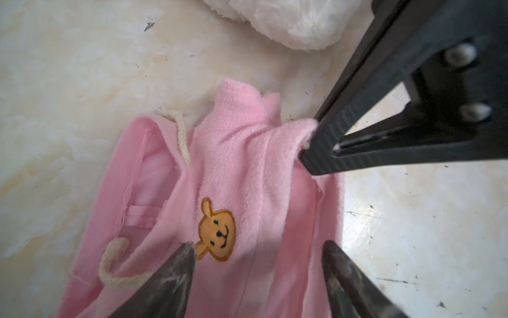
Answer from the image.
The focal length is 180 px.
the 3d offset from hand to the small pink hoodie located at (247, 171) in hand frame
Use inches. 0.2 to the left, 1.3 up, 1.0 forward
